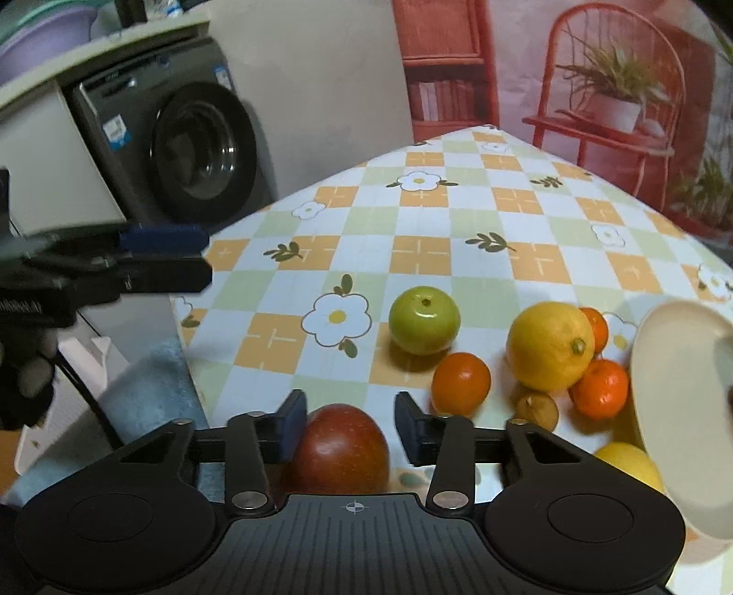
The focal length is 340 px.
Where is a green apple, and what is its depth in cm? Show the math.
Pixel: (423, 316)
Edges: (388, 320), (460, 320)
Size in the image = 460 - 388 = 72 px
True size ~ 4.8 cm
Distance from the camera = focal length * true size / size in the image = 340 * 4.8 / 72 = 22.7 cm
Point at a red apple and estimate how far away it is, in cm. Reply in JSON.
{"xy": [342, 455], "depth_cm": 12.3}
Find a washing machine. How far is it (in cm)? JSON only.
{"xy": [164, 122], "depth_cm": 74.2}
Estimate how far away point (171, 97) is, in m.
0.741
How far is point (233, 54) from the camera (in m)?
0.917
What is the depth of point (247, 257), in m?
0.364
